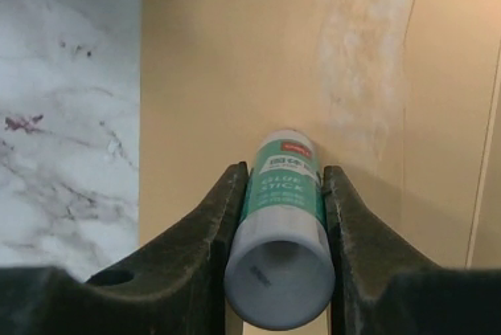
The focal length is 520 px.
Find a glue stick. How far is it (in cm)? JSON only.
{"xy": [278, 274], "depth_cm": 9.4}
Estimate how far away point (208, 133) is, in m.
0.168
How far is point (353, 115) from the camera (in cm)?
16.0
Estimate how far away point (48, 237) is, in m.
0.184
